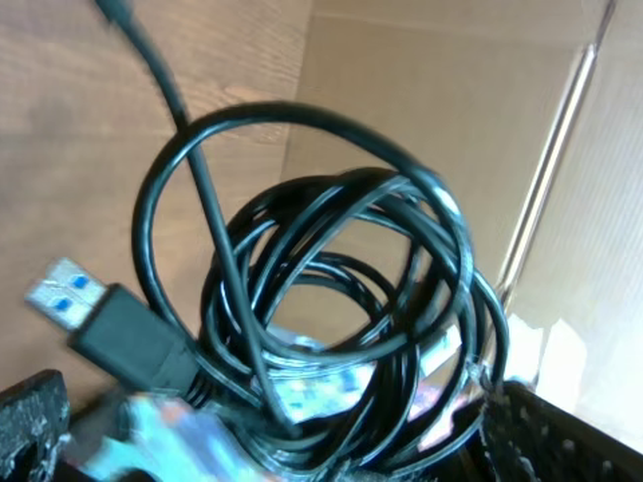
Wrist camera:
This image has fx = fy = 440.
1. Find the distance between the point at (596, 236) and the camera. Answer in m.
The point at (596, 236) sits about 0.709 meters away.
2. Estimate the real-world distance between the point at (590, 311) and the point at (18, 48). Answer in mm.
Just about 822 millimeters.
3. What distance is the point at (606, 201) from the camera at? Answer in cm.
About 69.6 centimeters.
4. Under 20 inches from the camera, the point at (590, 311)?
no
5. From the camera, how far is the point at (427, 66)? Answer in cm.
Estimated at 72.9 centimeters.
